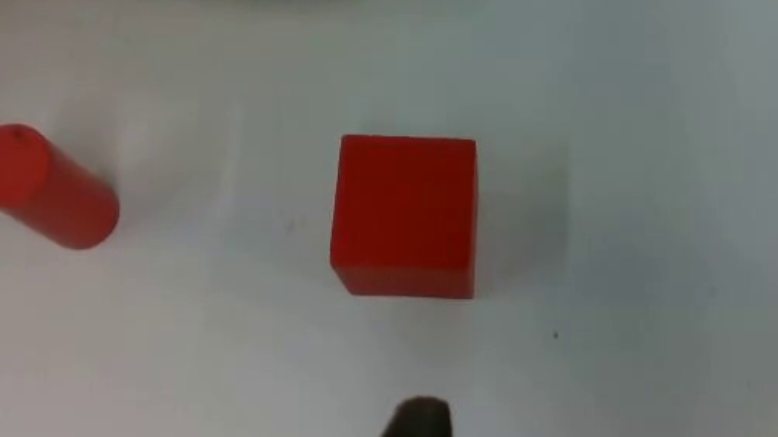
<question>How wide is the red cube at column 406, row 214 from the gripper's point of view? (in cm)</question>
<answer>4.9 centimeters.</answer>
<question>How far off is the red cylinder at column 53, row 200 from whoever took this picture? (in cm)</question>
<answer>32.7 centimeters.</answer>
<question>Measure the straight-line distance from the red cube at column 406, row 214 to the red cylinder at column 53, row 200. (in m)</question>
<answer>0.121 meters.</answer>
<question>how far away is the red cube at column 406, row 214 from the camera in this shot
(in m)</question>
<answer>0.322 meters.</answer>
